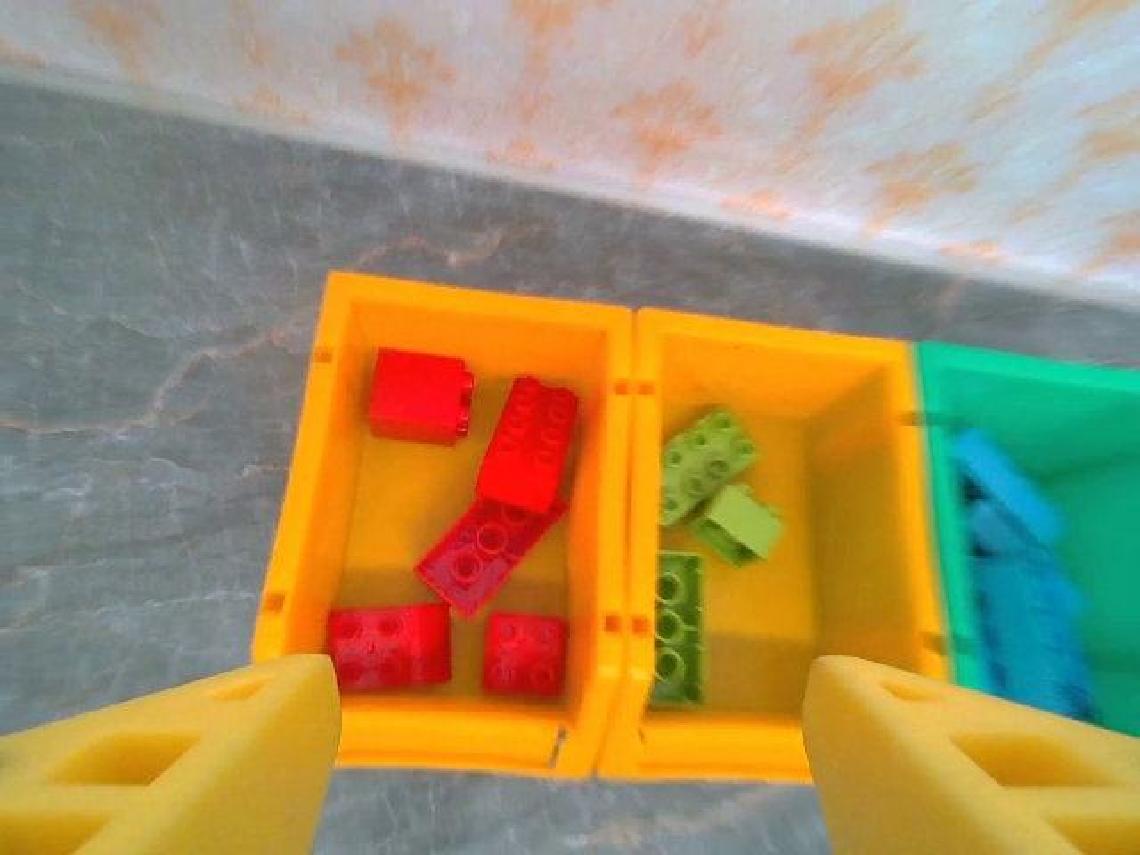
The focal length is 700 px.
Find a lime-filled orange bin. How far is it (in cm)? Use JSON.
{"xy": [825, 408], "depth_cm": 34.0}
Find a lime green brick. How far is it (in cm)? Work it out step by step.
Location: (679, 668)
Endpoints: (676, 553), (676, 706)
Span in pixels = 706 - 553 = 153 px
Physical span ~ 6.4 cm
Depth = focal length * physical span / span in pixels = 700 * 6.4 / 153 = 29.3 cm
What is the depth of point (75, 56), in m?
0.371
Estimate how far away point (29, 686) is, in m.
0.278
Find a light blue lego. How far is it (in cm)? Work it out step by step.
Location: (980, 458)
Endpoints: (956, 435), (1055, 541)
Span in pixels = sqrt((1055 - 956)**2 + (541 - 435)**2) = 145 px
Physical span ~ 6.5 cm
Depth = focal length * physical span / span in pixels = 700 * 6.5 / 145 = 31.4 cm
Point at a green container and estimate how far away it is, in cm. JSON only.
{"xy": [1062, 419], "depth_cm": 33.0}
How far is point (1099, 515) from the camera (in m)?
0.323
